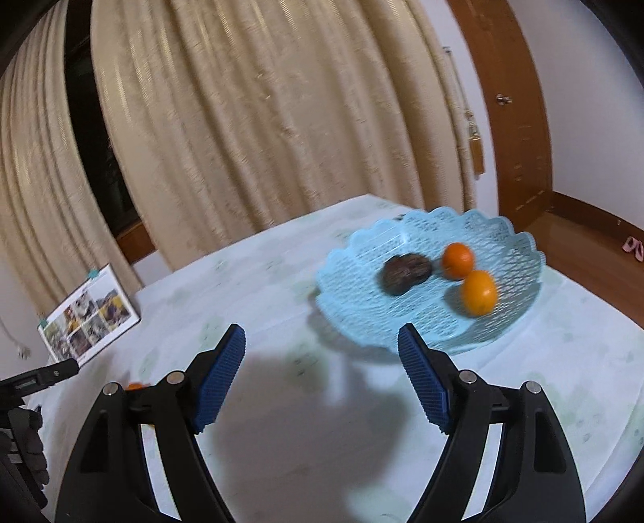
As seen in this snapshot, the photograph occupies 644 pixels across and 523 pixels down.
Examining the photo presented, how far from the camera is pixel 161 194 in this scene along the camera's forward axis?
2.077 ft

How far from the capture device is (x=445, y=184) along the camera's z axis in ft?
2.65

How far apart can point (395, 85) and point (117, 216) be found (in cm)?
118.4

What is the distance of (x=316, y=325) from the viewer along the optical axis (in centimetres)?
26.4

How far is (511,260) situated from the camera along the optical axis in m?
0.19

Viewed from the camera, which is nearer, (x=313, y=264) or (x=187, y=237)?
(x=313, y=264)

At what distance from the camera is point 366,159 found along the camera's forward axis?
74.3 cm

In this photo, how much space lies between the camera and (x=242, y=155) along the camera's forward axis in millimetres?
599

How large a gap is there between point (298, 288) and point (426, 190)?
74.2 centimetres

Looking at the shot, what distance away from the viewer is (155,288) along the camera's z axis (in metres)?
0.49

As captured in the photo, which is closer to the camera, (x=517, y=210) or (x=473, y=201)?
(x=473, y=201)

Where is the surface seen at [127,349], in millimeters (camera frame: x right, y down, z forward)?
(-355, 158, 336)

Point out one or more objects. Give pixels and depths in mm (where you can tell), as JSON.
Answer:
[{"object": "wooden door", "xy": [519, 101]}, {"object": "light blue lattice basket", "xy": [499, 241], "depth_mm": 214}, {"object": "dark brown fruit", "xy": [405, 270], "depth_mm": 240}]

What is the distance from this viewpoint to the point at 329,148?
766 millimetres

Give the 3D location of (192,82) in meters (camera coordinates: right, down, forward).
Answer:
(-0.390, -0.558, 0.529)

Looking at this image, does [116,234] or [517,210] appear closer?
[116,234]

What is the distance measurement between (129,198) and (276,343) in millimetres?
959

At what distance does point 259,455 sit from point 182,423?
14.3cm
